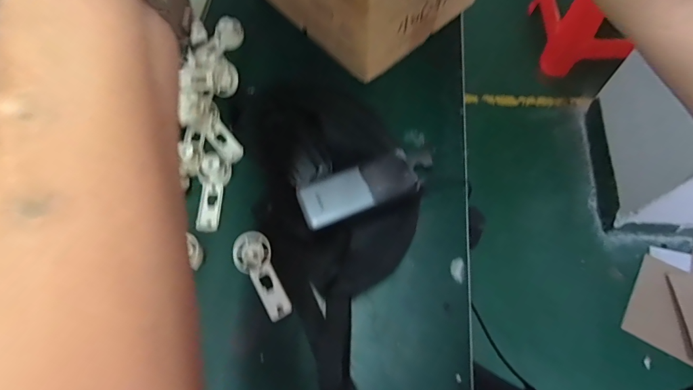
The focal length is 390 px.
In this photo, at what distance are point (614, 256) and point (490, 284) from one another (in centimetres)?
37.4

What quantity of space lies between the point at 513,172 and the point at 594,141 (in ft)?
0.913

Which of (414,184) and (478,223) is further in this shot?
(478,223)

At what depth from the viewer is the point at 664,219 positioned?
3.474ft

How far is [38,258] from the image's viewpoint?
0.348 ft

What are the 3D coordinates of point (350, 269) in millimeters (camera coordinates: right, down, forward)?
(5, 83, 431)

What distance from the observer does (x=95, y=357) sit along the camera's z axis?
107mm

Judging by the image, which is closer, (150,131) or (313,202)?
(150,131)

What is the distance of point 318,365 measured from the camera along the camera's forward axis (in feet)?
1.323

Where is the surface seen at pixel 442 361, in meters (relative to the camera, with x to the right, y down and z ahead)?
(0.098, 0.171, 0.397)

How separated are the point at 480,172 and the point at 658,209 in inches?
19.40

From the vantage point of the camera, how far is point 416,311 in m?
0.417

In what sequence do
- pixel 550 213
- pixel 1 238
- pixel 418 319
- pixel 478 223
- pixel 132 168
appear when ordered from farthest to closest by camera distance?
pixel 550 213, pixel 478 223, pixel 418 319, pixel 132 168, pixel 1 238

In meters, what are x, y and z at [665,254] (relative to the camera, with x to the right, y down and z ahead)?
(0.959, 0.178, 1.163)

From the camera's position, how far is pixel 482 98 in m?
1.432

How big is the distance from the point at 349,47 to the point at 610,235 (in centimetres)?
111.1

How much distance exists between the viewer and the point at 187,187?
1.556 feet

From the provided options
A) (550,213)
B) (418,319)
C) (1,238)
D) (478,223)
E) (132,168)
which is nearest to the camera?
(1,238)

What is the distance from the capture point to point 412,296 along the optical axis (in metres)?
0.425

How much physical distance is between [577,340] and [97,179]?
1280 mm

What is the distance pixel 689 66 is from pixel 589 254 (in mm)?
1127

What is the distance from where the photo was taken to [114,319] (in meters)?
0.112
